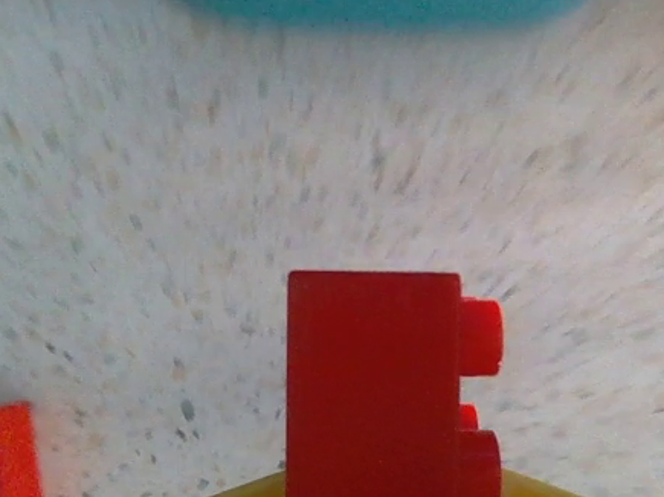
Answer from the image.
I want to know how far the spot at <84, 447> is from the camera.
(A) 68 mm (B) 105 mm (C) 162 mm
C

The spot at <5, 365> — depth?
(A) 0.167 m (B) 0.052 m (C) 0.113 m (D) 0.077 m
A

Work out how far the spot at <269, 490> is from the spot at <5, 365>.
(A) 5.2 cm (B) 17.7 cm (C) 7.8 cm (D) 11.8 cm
D

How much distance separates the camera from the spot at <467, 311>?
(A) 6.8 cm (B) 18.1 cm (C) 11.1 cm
A

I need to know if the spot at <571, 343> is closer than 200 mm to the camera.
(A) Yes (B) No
A

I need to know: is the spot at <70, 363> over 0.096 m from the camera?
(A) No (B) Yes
B

